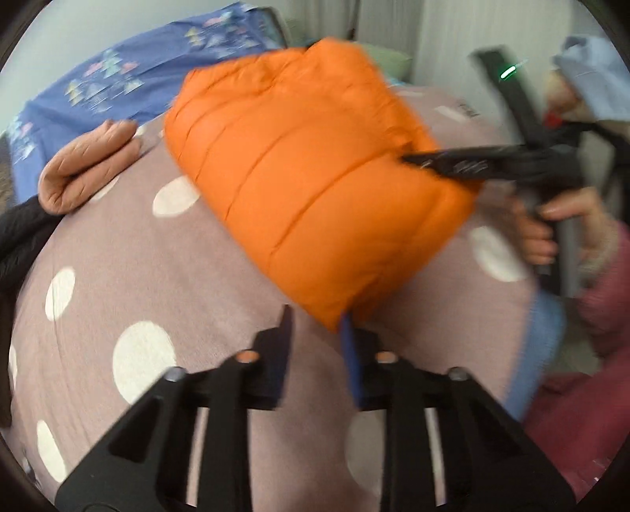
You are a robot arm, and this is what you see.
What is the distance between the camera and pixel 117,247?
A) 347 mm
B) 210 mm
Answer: B)
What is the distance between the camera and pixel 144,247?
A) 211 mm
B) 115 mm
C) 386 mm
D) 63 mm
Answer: A)
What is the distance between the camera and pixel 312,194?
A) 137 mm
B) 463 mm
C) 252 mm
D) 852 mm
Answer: A)
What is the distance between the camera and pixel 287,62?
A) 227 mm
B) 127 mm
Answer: A)
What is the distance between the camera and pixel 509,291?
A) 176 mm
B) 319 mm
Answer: A)
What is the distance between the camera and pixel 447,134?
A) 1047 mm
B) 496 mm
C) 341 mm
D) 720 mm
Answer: C)
